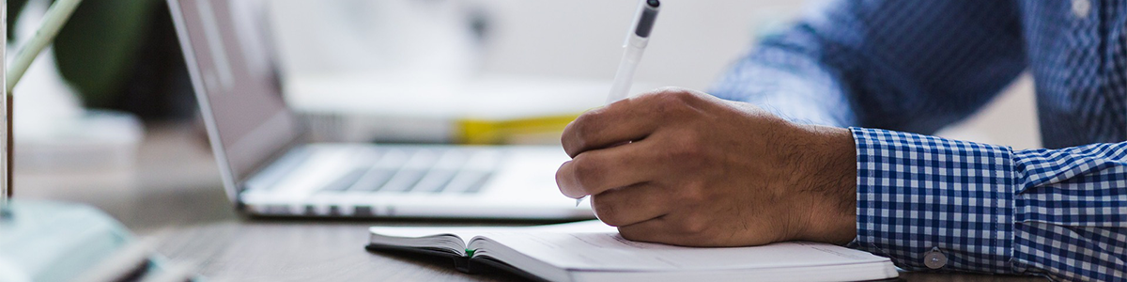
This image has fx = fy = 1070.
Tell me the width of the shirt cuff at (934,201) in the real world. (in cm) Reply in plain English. The breadth of the shirt cuff at (934,201) is about 6.8 centimeters.
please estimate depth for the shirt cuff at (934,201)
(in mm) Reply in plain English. The depth of the shirt cuff at (934,201) is 435 millimeters.
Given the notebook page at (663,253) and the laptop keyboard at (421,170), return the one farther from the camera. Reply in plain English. Depth comparison of the notebook page at (663,253) and the laptop keyboard at (421,170): the farther is the laptop keyboard.
